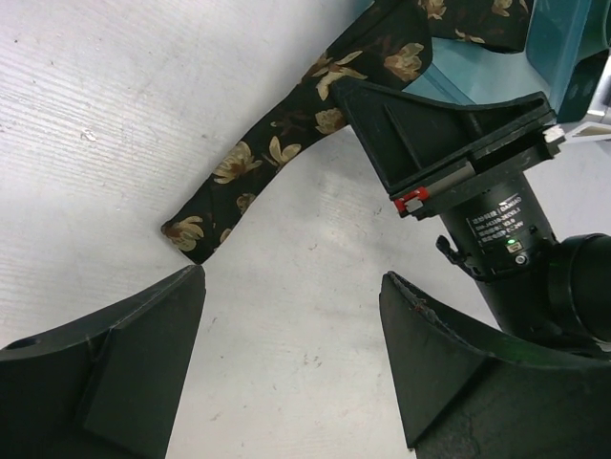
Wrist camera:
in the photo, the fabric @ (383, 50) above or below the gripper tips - Above.
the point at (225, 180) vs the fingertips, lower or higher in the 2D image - Higher.
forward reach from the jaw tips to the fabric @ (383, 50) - 16 centimetres.
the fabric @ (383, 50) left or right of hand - Right.
